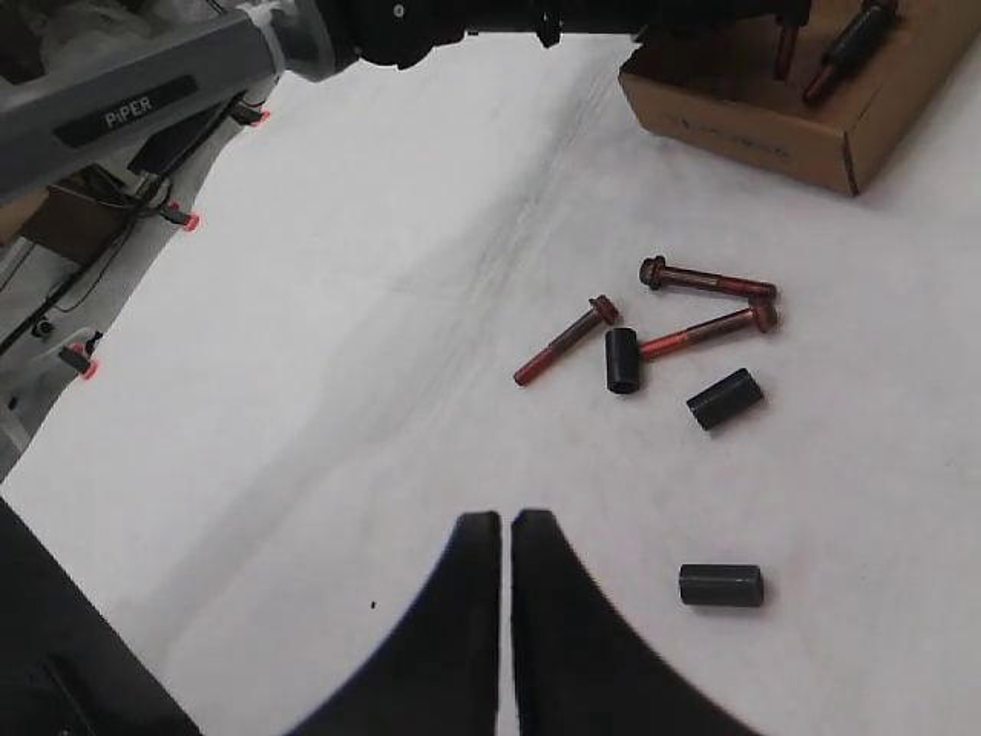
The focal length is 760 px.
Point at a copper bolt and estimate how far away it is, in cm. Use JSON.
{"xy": [761, 315], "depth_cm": 37.9}
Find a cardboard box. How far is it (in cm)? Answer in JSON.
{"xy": [685, 98], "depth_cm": 42.0}
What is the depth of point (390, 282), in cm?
54.5
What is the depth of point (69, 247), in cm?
243.1
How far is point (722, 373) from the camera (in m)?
0.39
